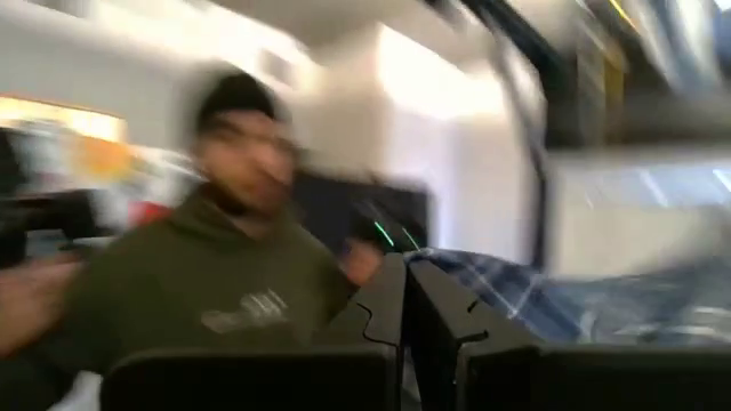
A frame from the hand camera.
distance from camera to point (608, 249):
2.78 m.
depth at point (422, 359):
0.08 m.
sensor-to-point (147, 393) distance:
0.03 m.
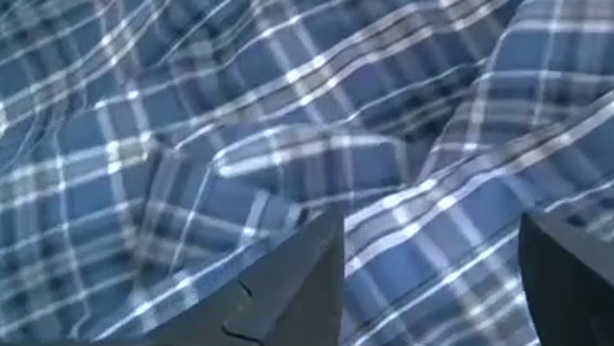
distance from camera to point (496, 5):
0.29 m.
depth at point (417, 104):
0.29 m.
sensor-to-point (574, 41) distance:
0.23 m.
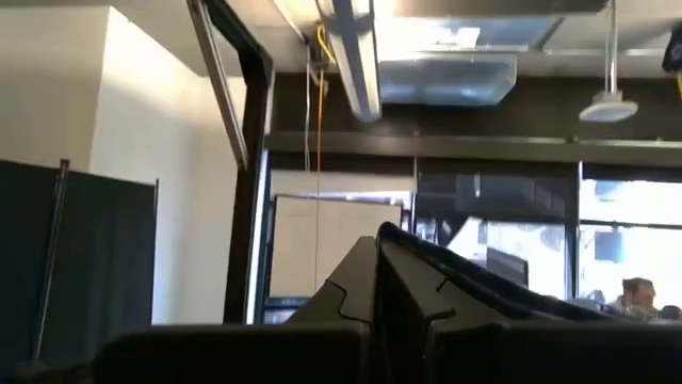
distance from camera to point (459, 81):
3.02 m.
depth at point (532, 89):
3.26 m.
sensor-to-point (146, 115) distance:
2.80 m.
